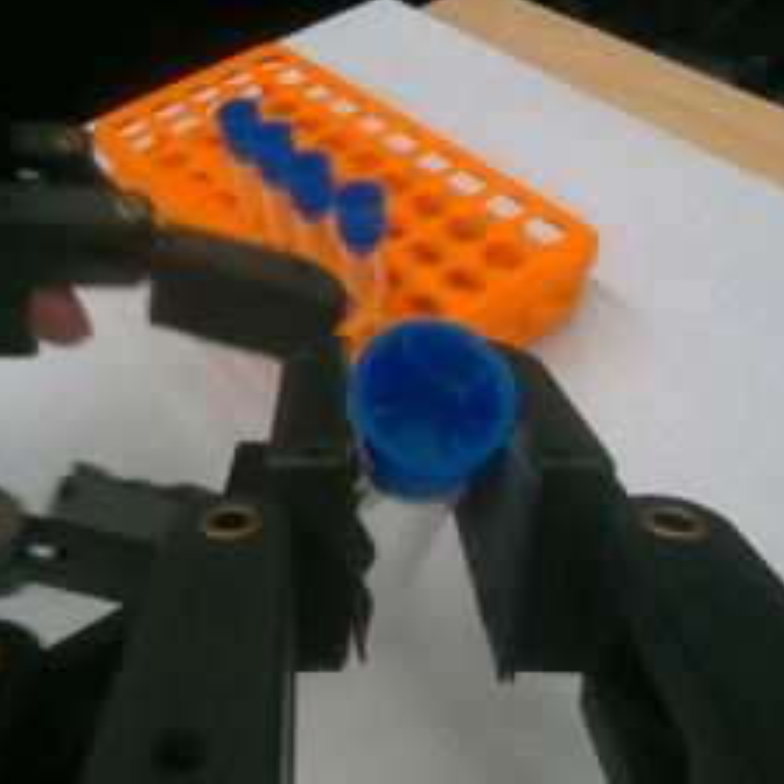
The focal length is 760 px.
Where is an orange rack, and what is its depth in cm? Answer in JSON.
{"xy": [488, 250], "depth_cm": 30.8}
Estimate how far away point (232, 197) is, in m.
0.35
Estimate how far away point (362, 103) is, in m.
0.39
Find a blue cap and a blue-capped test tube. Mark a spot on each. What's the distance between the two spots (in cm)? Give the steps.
Blue cap: at (432, 393), depth ≈ 8.9 cm
Blue-capped test tube: at (362, 194), depth ≈ 23.2 cm
Gap in the image plane ≈ 5.5 cm
Depth gap = 23.2 − 8.9 = 14.3 cm
Straight-line distance = √(gap in the image plane² + depth gap²) = √(5.5² + 14.3²) = 15.3 cm
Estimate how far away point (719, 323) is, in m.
0.33
